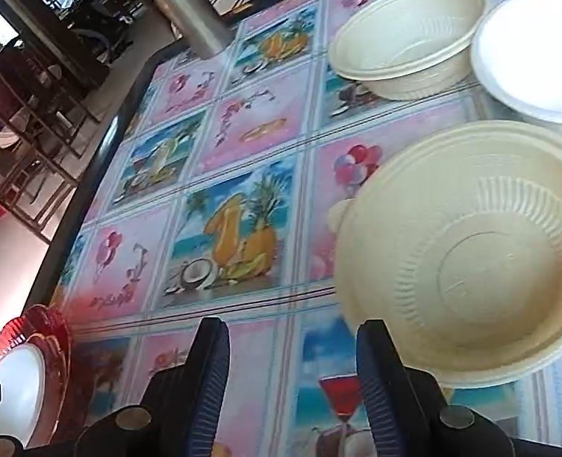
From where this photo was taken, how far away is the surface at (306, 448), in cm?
The camera is 23.1 cm from the surface at (306, 448).
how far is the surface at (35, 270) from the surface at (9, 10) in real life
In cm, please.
I'd say 274.4 cm.
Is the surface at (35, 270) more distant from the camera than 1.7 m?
Yes.
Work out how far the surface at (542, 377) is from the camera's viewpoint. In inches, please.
Estimated at 7.4 in.
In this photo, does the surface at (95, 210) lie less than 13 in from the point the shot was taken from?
No.
